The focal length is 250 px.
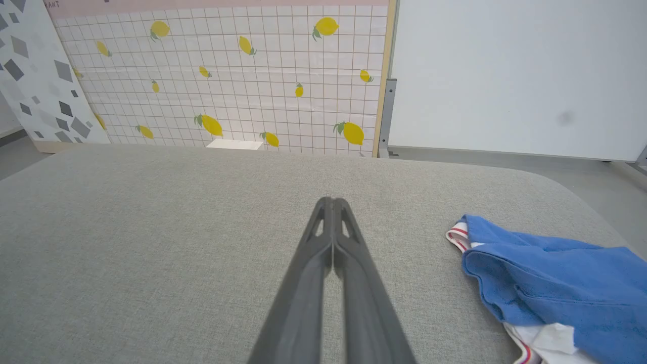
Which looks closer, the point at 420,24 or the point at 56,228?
the point at 56,228

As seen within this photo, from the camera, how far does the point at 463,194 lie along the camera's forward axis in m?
0.366

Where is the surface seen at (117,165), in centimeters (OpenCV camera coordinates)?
(-35.0, -2.7, 41.3)

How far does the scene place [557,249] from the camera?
26.5cm

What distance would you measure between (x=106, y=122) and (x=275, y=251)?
1.189 m

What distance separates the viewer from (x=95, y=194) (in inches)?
13.50

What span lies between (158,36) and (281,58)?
0.420m

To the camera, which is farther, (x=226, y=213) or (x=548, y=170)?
(x=548, y=170)

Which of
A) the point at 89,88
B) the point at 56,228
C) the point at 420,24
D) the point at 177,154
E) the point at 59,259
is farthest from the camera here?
the point at 89,88

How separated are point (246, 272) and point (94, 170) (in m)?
0.357

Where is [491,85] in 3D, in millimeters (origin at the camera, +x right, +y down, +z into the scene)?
(591, -337, 856)

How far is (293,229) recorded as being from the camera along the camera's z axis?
0.300 meters

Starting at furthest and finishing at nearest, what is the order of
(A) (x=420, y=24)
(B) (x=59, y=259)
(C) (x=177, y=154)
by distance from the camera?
1. (A) (x=420, y=24)
2. (C) (x=177, y=154)
3. (B) (x=59, y=259)

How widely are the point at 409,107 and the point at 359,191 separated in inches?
27.63

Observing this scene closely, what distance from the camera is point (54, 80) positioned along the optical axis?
939 millimetres

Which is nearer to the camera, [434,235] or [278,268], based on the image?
[278,268]

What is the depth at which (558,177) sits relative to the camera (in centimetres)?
92.2

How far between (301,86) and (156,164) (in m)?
0.534

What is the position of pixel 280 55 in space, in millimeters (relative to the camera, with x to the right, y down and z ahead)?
(-133, -394, 773)

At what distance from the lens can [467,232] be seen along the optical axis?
10.83 inches

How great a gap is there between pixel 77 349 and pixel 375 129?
32.56 inches

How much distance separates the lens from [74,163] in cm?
43.0

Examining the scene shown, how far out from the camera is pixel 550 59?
78.3 cm
